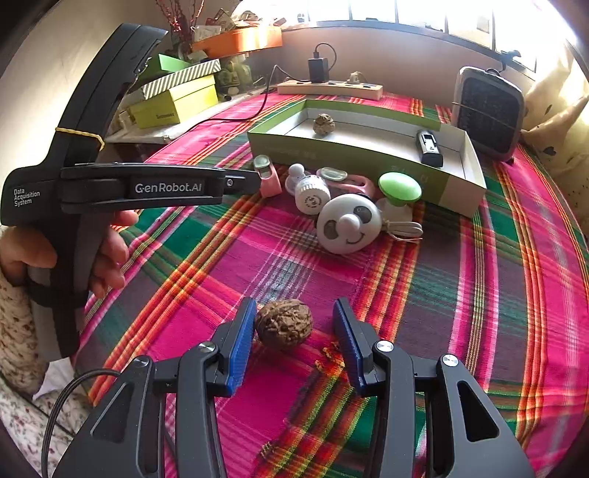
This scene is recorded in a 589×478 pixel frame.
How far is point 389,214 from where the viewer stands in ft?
0.500

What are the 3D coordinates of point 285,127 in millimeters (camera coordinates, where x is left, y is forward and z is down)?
(9, 276, -161)

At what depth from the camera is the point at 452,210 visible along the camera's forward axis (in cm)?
16.2

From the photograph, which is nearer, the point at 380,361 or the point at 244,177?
the point at 380,361

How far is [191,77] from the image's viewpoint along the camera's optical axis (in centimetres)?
39.1

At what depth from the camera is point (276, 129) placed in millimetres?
260

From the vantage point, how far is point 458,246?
141mm

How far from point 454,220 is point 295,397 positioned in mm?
180

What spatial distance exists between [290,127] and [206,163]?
0.408 ft

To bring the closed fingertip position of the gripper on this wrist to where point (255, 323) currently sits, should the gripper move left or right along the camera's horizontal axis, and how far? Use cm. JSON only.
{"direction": "left", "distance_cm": 2.0}

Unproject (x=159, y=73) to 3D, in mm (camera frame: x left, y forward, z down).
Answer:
(287, 317, -374)

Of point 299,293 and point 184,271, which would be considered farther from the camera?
point 184,271

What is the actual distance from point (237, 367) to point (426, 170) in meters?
0.182

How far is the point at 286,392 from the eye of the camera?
0.325 ft

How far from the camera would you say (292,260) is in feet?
0.500

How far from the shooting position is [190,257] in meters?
0.165

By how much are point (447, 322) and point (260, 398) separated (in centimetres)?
11.6

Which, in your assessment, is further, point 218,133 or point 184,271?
point 218,133

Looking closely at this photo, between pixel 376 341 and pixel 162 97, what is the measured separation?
2.019ft

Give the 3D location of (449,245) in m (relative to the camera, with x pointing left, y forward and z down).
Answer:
(-0.120, 0.144, -0.001)

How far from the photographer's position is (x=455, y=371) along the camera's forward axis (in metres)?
0.056

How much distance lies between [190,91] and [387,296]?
1.924 ft

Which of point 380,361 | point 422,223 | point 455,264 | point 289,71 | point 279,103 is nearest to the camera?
point 380,361

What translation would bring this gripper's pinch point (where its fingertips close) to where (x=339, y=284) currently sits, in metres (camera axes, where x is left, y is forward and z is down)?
(-0.028, 0.008, -0.013)

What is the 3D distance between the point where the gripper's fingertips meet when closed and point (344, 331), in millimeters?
42

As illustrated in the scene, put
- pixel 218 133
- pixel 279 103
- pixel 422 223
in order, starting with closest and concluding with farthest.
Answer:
pixel 422 223 < pixel 218 133 < pixel 279 103

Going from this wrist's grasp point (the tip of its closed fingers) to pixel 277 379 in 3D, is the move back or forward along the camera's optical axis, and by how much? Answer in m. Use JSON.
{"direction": "back", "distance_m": 0.025}
